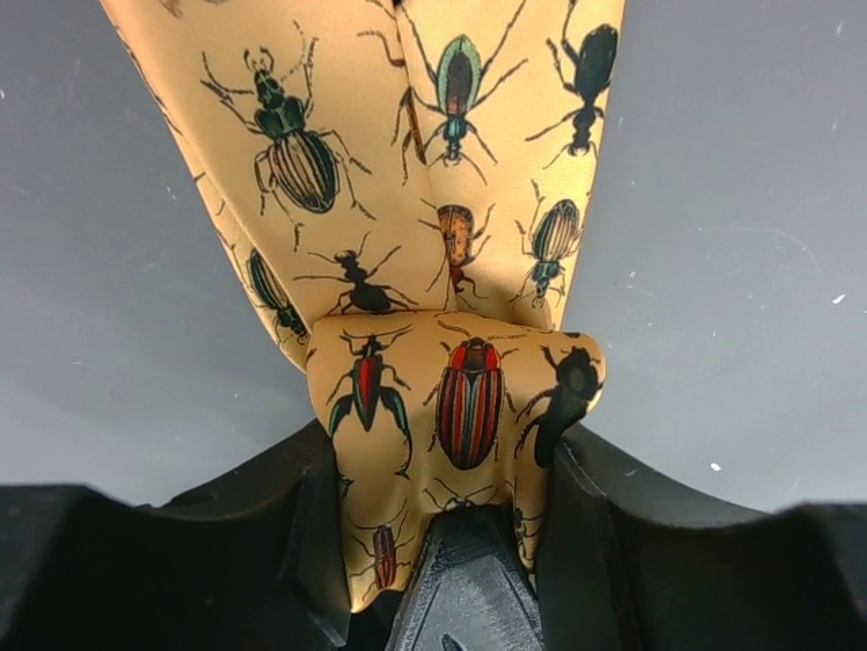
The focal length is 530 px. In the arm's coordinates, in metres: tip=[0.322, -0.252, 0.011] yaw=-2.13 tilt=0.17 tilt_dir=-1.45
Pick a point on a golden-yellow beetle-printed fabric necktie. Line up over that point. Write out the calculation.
Golden-yellow beetle-printed fabric necktie: pixel (393, 159)
Spot straight below the gripper: (443, 394)
Error right in the picture ≈ -0.009 m
Error up in the picture ≈ 0.075 m
Picture right, in the arm's axes = (cos(yaw), sin(yaw)) = (cos(-2.13), sin(-2.13)) = (-0.531, -0.848)
Picture up, in the arm's axes = (-sin(yaw), cos(yaw)) = (0.848, -0.531)
Move = error right · picture right + error up · picture up = -0.009 · (-0.531, -0.848) + 0.075 · (0.848, -0.531) = (0.068, -0.032) m
Target = tip + move = (0.322, -0.252) + (0.068, -0.032) = (0.390, -0.284) m
Length of the move = √(0.068² + (-0.032)²) = 0.075 m
Lined up already (within 0.02 m)? 0.075 ≥ 0.02, so no
